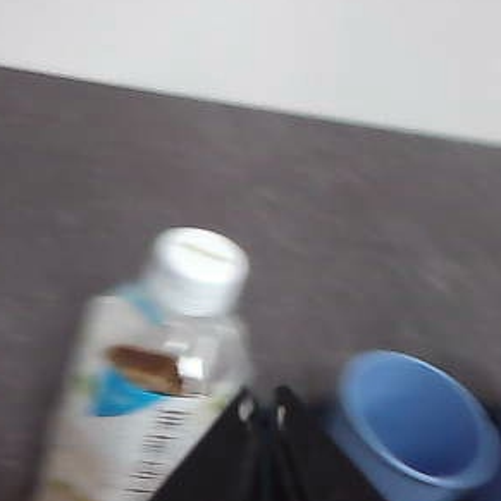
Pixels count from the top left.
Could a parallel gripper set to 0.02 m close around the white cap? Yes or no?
no
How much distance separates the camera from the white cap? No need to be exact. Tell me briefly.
That's 0.27 m.
